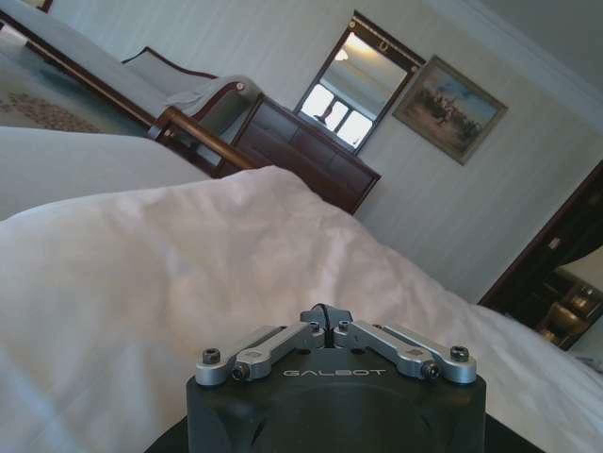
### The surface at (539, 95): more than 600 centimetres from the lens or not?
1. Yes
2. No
2

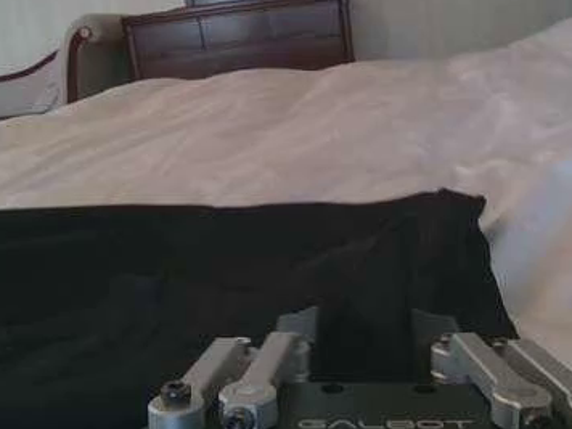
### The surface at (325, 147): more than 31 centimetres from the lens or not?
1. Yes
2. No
1

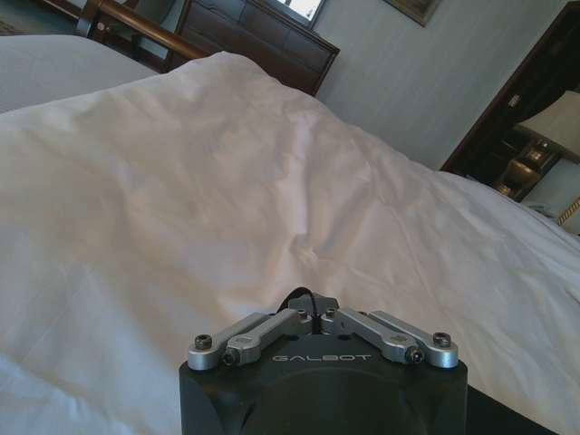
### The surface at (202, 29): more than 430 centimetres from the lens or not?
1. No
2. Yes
1

